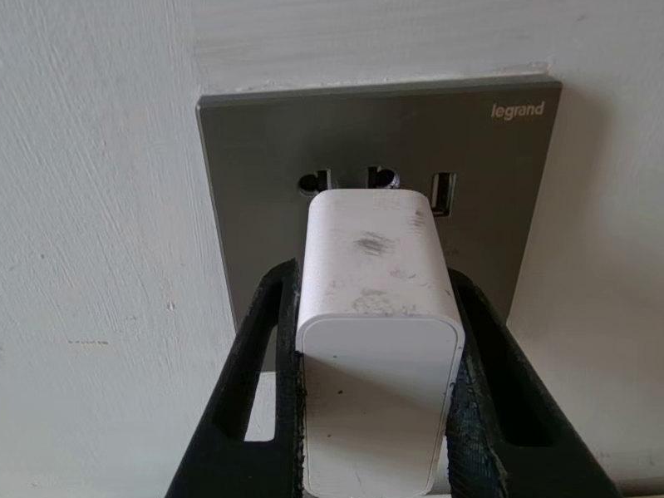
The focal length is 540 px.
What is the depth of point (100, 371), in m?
0.183
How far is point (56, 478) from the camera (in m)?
0.219
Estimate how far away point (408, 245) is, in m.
0.107
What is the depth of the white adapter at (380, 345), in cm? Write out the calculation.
Real span: about 3.0 cm
Endpoints: (295, 345), (463, 345)
Span in pixels = 463 - 295 = 168 px
Depth = focal length * real span / span in pixels = 540 * 3.0 / 168 = 9.6 cm
